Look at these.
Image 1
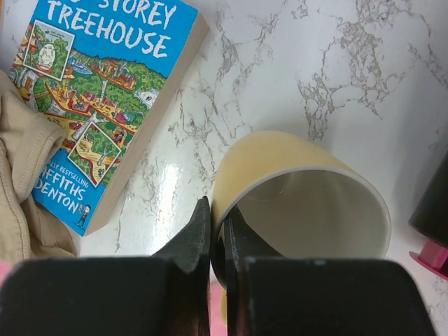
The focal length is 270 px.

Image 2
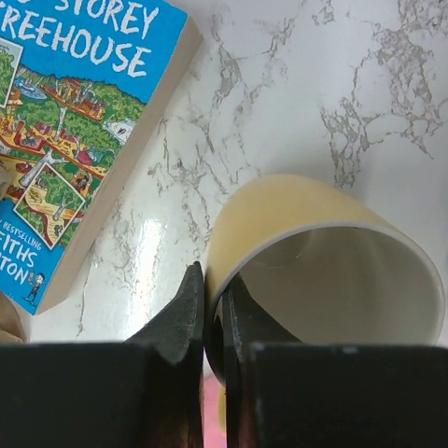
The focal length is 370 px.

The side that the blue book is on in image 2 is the left.
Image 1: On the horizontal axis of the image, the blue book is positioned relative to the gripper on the left.
